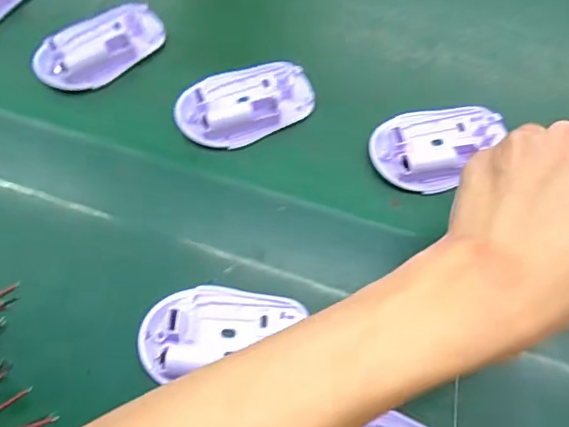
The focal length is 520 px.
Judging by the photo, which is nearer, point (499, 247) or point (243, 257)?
point (499, 247)

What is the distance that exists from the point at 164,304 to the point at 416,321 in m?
0.169

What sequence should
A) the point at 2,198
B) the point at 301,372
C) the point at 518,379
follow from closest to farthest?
the point at 301,372 → the point at 518,379 → the point at 2,198

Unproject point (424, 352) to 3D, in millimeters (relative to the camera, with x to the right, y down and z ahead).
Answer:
(51, 50, 186)

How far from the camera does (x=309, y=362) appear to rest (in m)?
0.185

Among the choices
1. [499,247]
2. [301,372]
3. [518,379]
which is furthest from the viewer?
[518,379]

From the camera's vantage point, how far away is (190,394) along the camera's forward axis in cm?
18.5

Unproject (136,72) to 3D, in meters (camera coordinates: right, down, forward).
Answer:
(-0.112, -0.108, 0.392)

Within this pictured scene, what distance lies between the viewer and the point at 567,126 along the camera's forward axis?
0.768 ft

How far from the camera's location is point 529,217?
0.211 metres

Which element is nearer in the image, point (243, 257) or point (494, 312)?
point (494, 312)

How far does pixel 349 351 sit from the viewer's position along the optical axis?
0.616 ft

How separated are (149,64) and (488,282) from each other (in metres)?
0.304

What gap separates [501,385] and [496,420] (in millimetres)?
20

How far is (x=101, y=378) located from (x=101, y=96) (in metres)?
0.204

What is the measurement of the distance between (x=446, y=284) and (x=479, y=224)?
3.4 centimetres

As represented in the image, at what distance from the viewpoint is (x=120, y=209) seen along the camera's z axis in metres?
0.352

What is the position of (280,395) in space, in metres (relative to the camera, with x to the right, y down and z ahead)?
(-0.001, 0.063, 0.178)

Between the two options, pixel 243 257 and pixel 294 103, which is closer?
pixel 243 257

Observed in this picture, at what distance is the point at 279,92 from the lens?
37.2 centimetres

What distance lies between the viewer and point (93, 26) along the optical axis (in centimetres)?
39.1

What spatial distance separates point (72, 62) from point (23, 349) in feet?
0.650

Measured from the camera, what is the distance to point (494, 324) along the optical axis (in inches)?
7.42
